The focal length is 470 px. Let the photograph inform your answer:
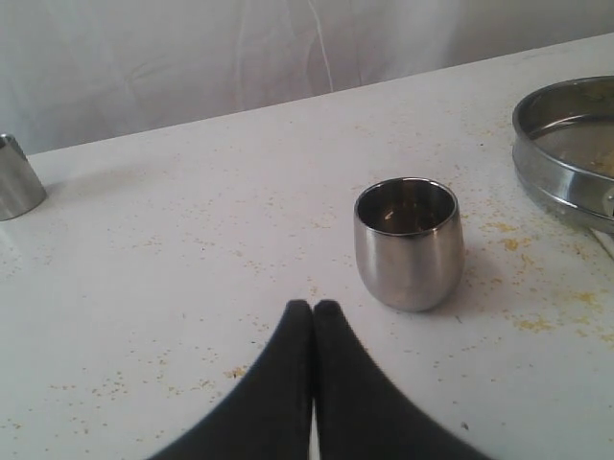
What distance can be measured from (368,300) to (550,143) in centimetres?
26.9

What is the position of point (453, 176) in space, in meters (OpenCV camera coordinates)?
(0.143, -0.031, 0.459)

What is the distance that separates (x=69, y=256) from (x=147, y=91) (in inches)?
14.93

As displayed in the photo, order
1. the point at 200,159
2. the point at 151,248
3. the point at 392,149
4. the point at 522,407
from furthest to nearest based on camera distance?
the point at 200,159 > the point at 392,149 > the point at 151,248 > the point at 522,407

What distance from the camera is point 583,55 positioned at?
66.2cm

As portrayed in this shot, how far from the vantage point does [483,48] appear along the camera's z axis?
0.76 m

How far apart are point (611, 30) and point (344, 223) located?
640 mm

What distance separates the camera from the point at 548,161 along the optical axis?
1.174 feet

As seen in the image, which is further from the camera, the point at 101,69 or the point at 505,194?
the point at 101,69

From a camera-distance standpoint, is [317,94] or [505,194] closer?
[505,194]

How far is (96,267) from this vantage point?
434 mm

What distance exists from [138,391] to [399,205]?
21.5cm

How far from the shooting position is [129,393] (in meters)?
0.31

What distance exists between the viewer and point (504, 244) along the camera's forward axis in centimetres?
36.6

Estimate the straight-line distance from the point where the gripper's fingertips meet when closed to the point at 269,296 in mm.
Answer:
244

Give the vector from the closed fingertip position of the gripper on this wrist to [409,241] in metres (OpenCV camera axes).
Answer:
(0.060, -0.013, 0.162)

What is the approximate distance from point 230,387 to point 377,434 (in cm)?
25.3

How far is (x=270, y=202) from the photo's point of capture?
47.5 centimetres

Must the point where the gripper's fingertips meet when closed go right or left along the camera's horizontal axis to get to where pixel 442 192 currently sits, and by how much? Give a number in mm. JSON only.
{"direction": "right", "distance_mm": 89}

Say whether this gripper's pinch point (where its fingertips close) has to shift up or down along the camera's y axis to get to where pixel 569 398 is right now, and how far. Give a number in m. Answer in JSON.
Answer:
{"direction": "down", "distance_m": 0.069}

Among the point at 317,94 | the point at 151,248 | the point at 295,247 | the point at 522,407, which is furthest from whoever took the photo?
the point at 317,94

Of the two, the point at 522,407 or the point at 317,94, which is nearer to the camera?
the point at 522,407

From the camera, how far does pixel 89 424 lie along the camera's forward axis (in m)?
0.29

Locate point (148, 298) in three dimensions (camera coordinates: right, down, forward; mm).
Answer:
(-127, 72, 384)

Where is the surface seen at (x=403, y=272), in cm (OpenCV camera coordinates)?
(6.1, 4.0, 29.5)

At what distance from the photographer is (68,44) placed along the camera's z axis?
714 mm

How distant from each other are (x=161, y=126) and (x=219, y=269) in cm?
46.4
